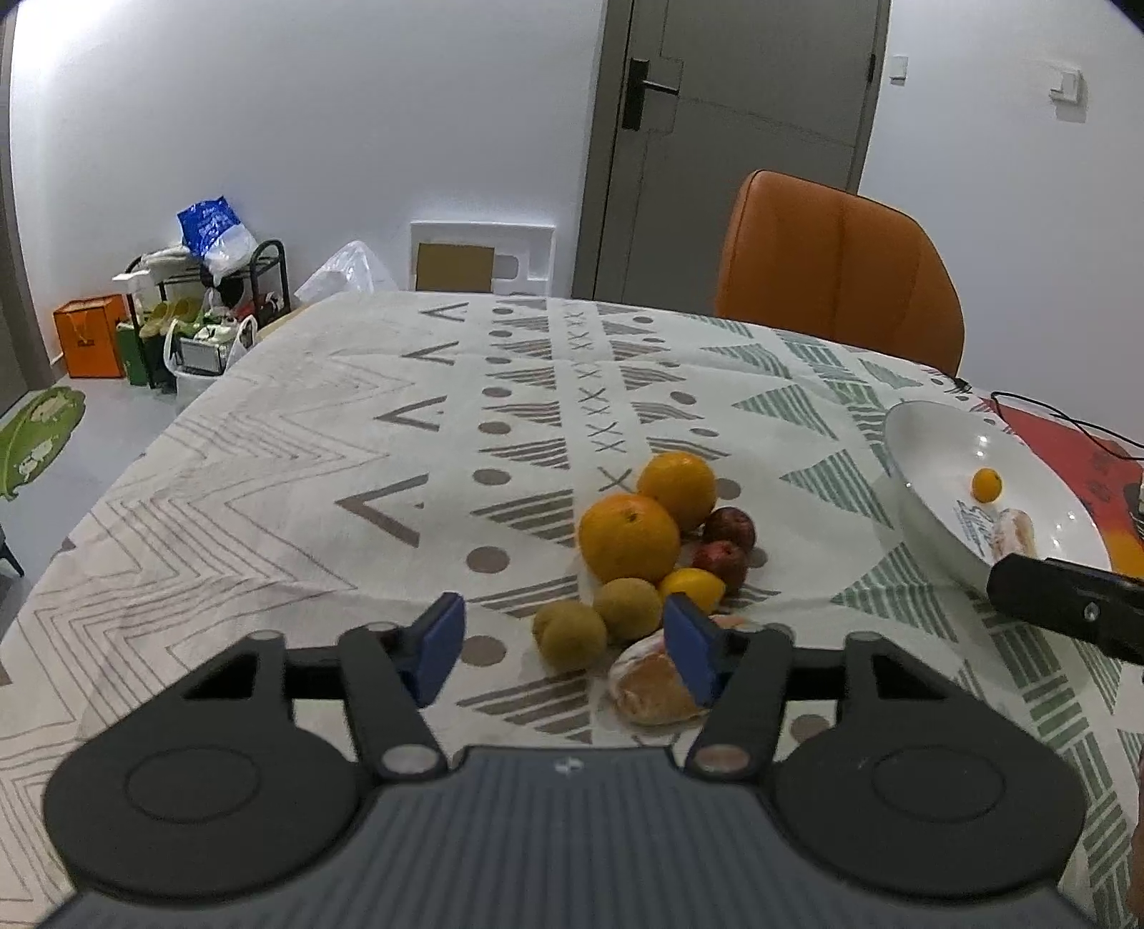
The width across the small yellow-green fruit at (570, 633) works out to 0.027m.
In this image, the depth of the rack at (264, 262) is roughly 1.470m.
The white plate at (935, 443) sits 0.326m from the camera.
